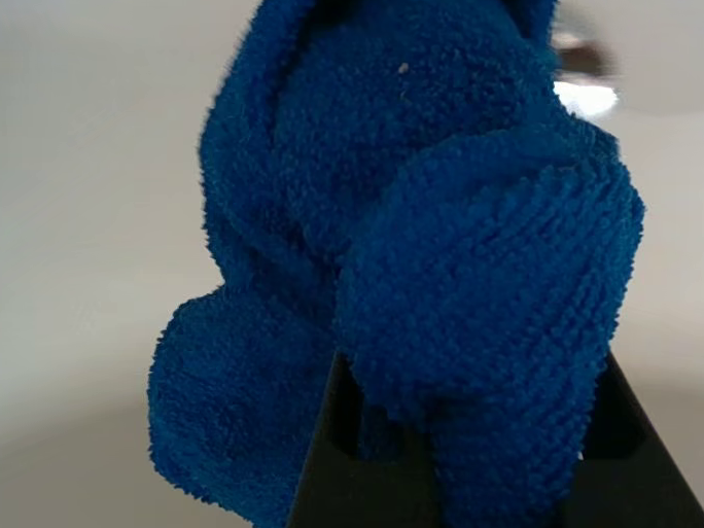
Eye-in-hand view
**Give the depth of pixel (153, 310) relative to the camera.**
349 millimetres

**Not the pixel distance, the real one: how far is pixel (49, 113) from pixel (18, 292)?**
86 millimetres

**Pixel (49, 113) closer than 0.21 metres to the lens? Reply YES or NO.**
NO

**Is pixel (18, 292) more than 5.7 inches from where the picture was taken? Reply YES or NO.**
YES

